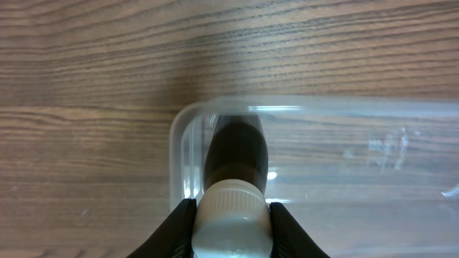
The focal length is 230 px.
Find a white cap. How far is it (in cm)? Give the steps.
Position in the image: (232, 229)
Opposite edges: (196, 218), (269, 218)
Apparent span = 269 - 196 = 73 px
Real span ~ 2.5 cm
Distance = focal length * real span / apparent span = 230 * 2.5 / 73 = 7.9 cm
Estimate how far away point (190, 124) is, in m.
0.22
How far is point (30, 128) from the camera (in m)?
0.22
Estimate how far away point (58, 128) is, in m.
0.22
